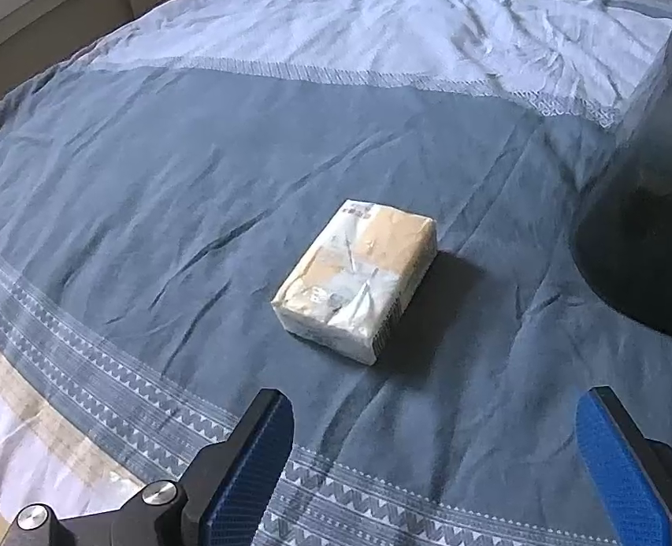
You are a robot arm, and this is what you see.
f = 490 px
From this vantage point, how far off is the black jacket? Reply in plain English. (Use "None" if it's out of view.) None
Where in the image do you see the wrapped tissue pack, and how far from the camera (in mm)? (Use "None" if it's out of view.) (x=356, y=280), 192 millimeters
